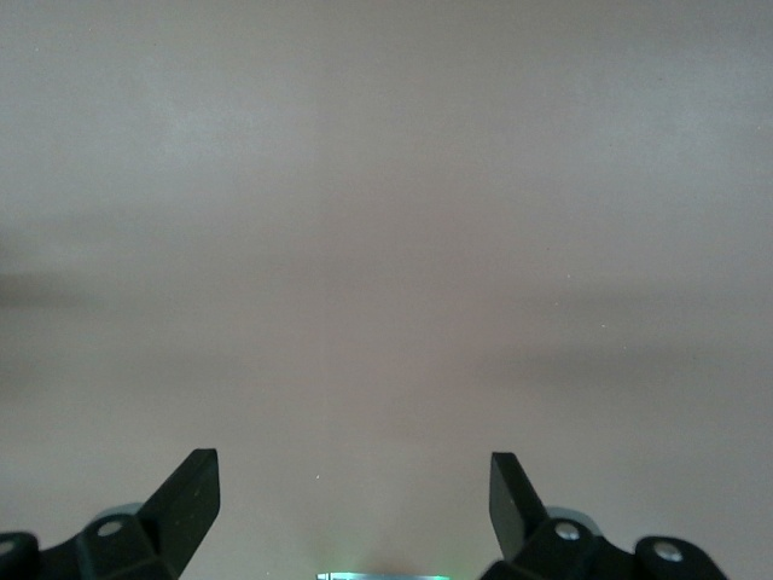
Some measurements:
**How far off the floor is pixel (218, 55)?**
Approx. 0.0 centimeters.

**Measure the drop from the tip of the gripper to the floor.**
Approx. 41.8 centimeters.

